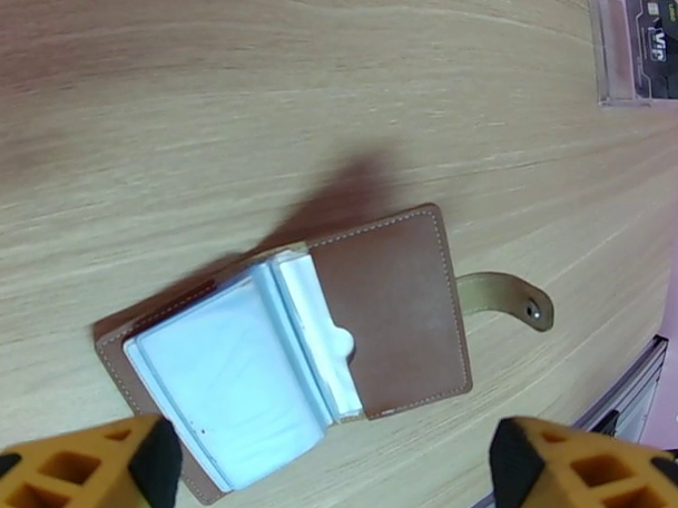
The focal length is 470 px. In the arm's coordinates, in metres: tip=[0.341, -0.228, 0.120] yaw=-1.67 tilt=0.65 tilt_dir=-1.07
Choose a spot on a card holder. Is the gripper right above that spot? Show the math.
Card holder: pixel (400, 311)
Spot straight below the gripper: (194, 308)
Gap right in the picture ~ 0.088 m
Gap up in the picture ~ -0.011 m
Picture right, in the arm's axes = (cos(yaw), sin(yaw)) = (cos(-1.67), sin(-1.67)) = (-0.099, -0.995)
Picture up, in the arm's axes = (-sin(yaw), cos(yaw)) = (0.995, -0.099)
Move = gap right * picture right + gap up * picture up = 0.088 * (-0.099, -0.995) + (-0.011) * (0.995, -0.099) = (-0.020, -0.086) m
Goal = tip + move = (0.341, -0.228) + (-0.020, -0.086) = (0.321, -0.314) m
Length of the move = sqrt((-0.020)**2 + (-0.086)**2) = 0.088 m
Lined up (within 0.02 m)? 0.088 >= 0.02, so no
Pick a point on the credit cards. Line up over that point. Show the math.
Credit cards: pixel (658, 50)
Spot straight below the gripper: (194, 308)
Gap right in the picture ~ 0.371 m
Gap up in the picture ~ 0.163 m
Picture right, in the arm's axes = (cos(yaw), sin(yaw)) = (cos(-1.67), sin(-1.67)) = (-0.099, -0.995)
Picture up, in the arm's axes = (-sin(yaw), cos(yaw)) = (0.995, -0.099)
Move = gap right * picture right + gap up * picture up = 0.371 * (-0.099, -0.995) + 0.163 * (0.995, -0.099) = (0.125, -0.385) m
Goal = tip + move = (0.341, -0.228) + (0.125, -0.385) = (0.466, -0.613) m
Length of the move = sqrt(0.125**2 + (-0.385)**2) = 0.405 m
Lined up before moving (within 0.02 m)? 0.405 >= 0.02, so no
